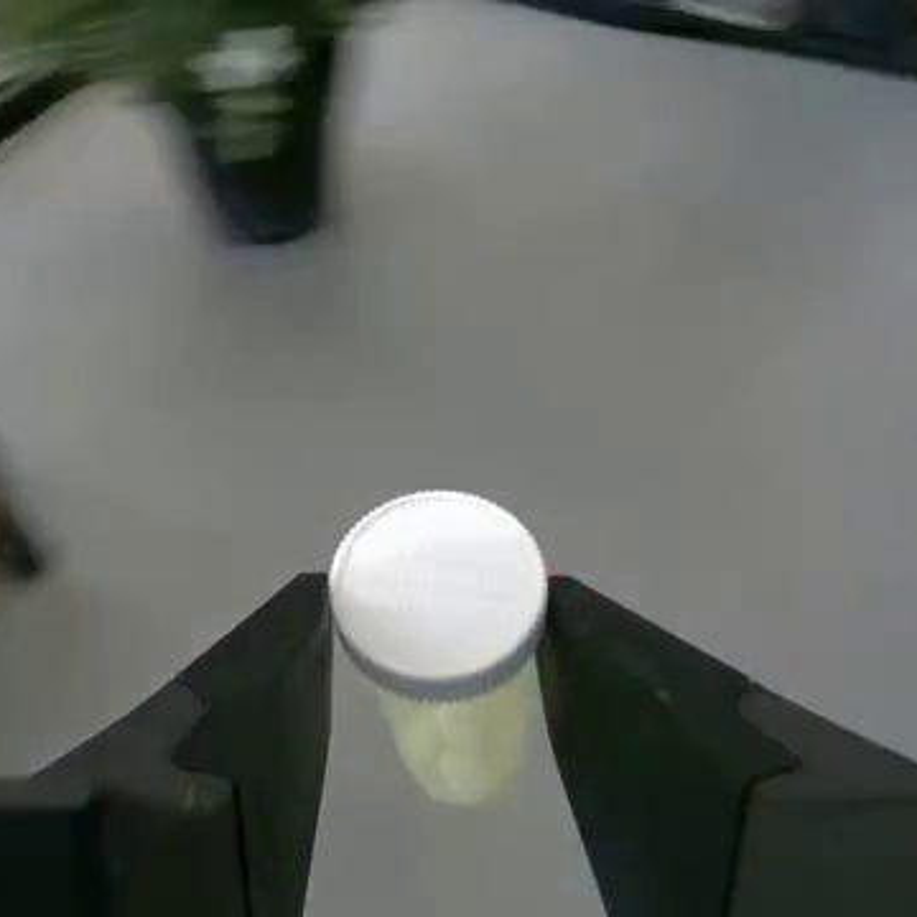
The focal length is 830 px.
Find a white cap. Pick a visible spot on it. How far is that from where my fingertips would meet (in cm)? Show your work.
Where the fingertips would meet: pixel (437, 611), depth ≈ 11.0 cm
White cap: pixel (436, 576), depth ≈ 9.6 cm
Forward = object depth - fingertip depth = 9.6 - 11.0 = -1.4 cm
Right of the fingertips ≈ -0.1 cm
Down from the fingertips ≈ -0.6 cm
Straight-line distance = √(forward² + right² + down²) = √((-1.4)² + (-0.1)² + (-0.6)²) = 1.5 cm
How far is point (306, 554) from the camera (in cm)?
27.7
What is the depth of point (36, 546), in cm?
28.5
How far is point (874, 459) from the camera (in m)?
0.286
